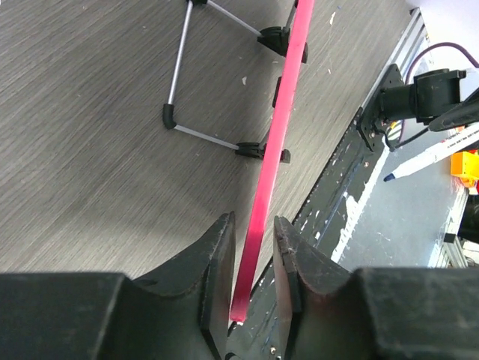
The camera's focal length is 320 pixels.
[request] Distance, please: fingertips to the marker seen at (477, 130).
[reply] roughly 15.9 centimetres
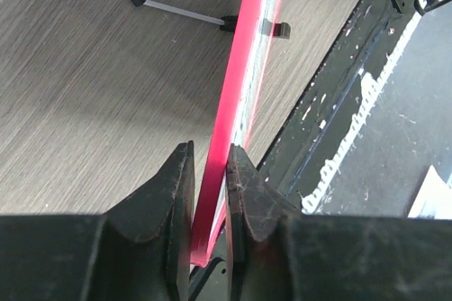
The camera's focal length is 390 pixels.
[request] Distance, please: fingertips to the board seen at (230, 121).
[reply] roughly 3.2 centimetres
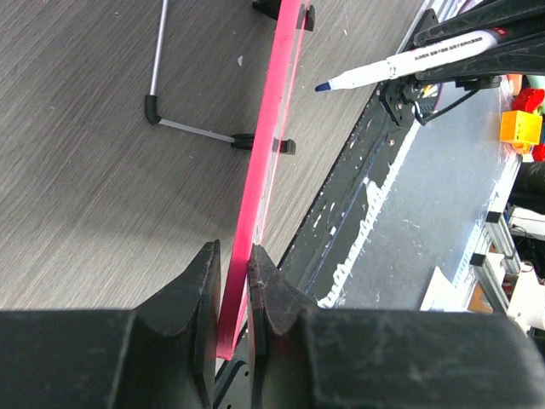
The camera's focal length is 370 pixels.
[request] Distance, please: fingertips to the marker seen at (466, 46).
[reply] roughly 13.6 centimetres
